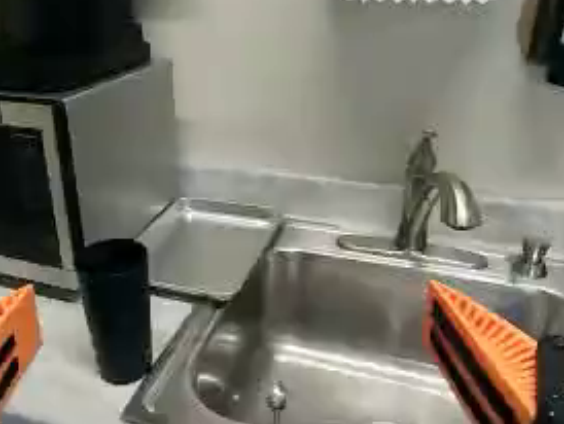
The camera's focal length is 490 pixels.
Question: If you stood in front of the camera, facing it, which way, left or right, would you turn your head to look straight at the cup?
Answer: Right.

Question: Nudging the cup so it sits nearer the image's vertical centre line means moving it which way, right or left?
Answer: Right.

